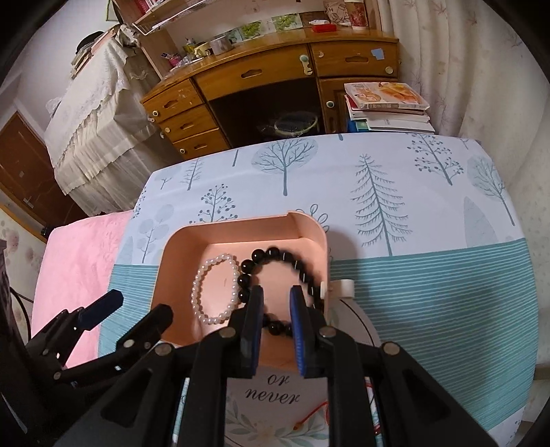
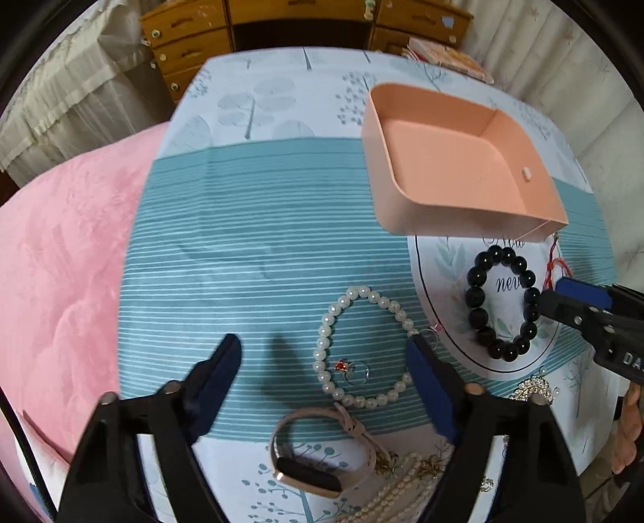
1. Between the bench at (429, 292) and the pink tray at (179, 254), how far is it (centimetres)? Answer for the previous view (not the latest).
I'd say 28 centimetres.
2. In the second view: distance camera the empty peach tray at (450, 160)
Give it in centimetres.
I'd estimate 19 centimetres.
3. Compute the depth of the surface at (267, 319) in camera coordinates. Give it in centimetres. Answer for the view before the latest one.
Approximately 19 centimetres.
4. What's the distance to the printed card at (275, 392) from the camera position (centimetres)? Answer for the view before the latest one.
The printed card at (275, 392) sits about 16 centimetres away.
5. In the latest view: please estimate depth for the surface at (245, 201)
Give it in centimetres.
17 centimetres.
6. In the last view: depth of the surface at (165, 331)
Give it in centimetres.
That's 15 centimetres.
